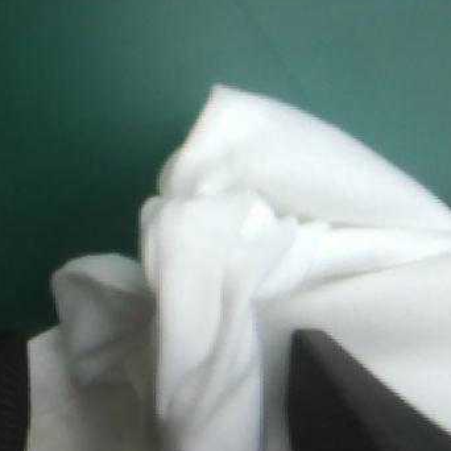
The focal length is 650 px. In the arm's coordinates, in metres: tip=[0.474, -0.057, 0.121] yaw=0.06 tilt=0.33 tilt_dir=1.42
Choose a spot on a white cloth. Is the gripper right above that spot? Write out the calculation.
White cloth: pixel (278, 230)
Spot straight below the gripper: (166, 376)
Offset right in the image ~ 0.020 m
Offset up in the image ~ 0.027 m
Image right, in the arm's axes = (cos(yaw), sin(yaw)) = (cos(0.06), sin(0.06)) = (0.998, 0.060)
Image up, in the arm's axes = (-sin(yaw), cos(yaw)) = (-0.060, 0.998)
Move = offset right * image right + offset up * image up = 0.020 * (0.998, 0.060) + 0.027 * (-0.060, 0.998) = (0.018, 0.028) m
Goal = tip + move = (0.474, -0.057) + (0.018, 0.028) = (0.492, -0.029) m
Length of the move = sqrt(0.018**2 + 0.028**2) = 0.033 m
Lined up (within 0.02 m)? 0.033 >= 0.02, so no
